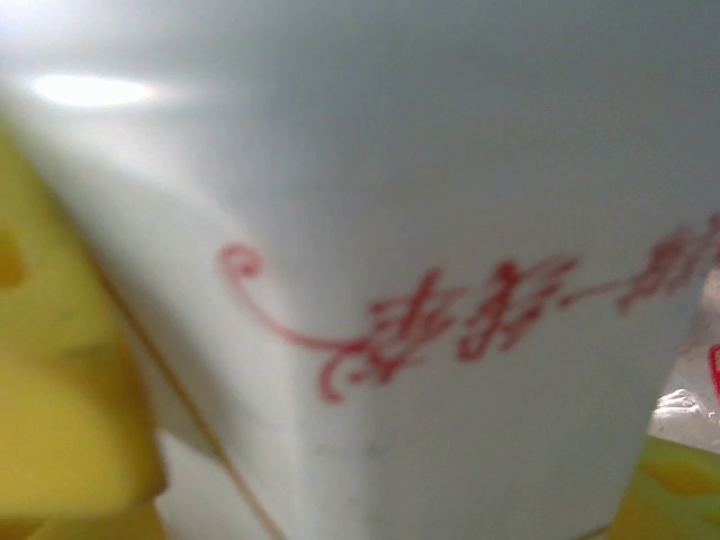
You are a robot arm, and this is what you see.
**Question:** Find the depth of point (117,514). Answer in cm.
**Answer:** 5.9 centimeters

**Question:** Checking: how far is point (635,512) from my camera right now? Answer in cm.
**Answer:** 6.0 centimeters

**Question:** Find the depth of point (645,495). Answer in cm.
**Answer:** 5.9 centimeters

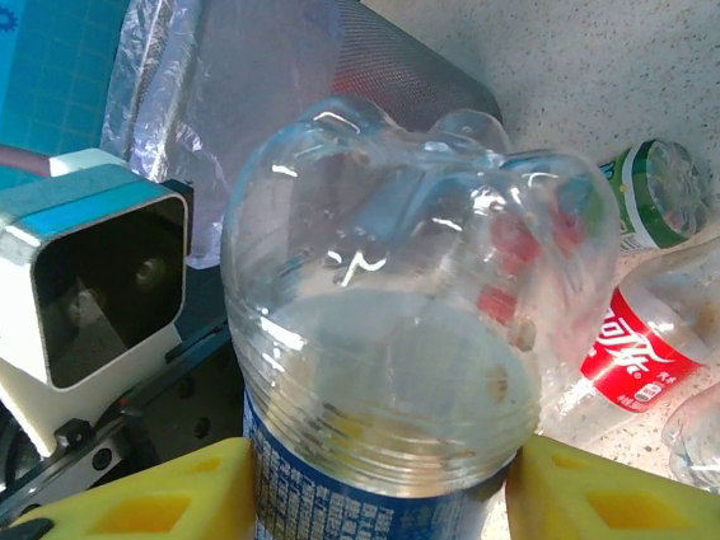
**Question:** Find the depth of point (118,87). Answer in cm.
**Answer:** 48.1 centimeters

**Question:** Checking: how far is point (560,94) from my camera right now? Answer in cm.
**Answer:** 40.4 centimeters

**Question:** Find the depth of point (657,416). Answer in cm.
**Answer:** 29.3 centimeters

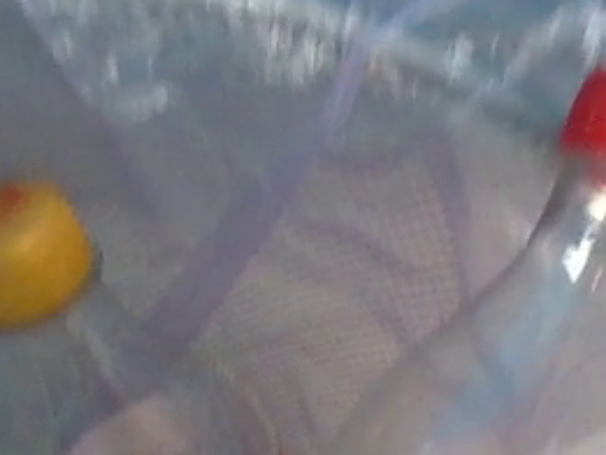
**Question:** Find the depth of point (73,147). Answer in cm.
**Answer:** 18.9 centimeters

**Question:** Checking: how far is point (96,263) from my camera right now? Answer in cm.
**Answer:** 20.9 centimeters

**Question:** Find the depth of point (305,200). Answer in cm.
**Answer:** 19.3 centimeters

